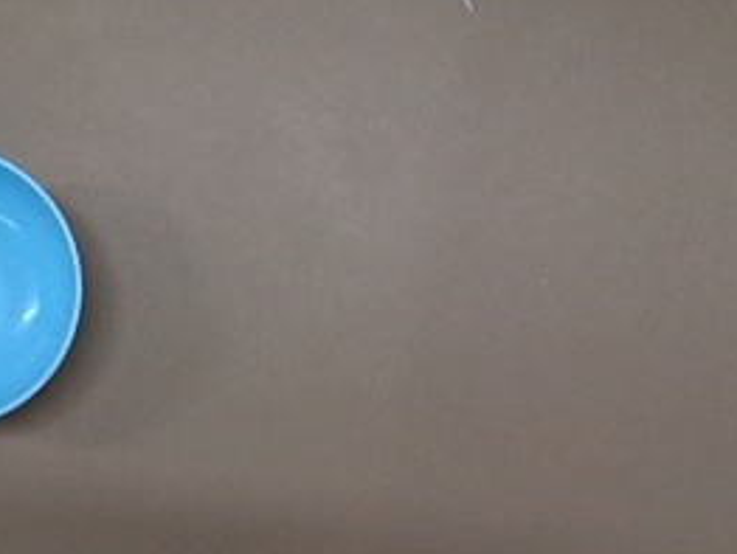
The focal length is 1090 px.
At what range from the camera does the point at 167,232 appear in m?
0.56

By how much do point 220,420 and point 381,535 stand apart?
104 mm

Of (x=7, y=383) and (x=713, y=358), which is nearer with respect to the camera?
(x=7, y=383)

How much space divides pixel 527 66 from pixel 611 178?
0.07 m

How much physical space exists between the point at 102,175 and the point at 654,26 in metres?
0.29

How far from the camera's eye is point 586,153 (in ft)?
1.92

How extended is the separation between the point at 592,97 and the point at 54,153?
11.00 inches

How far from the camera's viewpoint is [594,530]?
0.58 meters

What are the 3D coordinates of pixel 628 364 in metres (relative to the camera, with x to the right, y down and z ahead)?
(0.135, 0.047, 0.584)

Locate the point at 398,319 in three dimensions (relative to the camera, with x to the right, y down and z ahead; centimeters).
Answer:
(1.4, 2.3, 57.3)

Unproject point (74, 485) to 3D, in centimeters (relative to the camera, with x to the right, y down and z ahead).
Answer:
(-15.4, 10.9, 55.4)

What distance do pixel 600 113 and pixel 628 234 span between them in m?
0.06

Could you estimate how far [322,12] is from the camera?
574mm

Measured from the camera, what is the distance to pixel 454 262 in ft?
1.89

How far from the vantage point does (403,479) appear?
57.1 centimetres

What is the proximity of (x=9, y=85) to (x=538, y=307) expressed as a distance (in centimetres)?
29.7

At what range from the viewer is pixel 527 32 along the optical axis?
1.915 ft

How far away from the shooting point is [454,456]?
57.4 centimetres

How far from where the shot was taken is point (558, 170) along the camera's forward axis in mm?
583
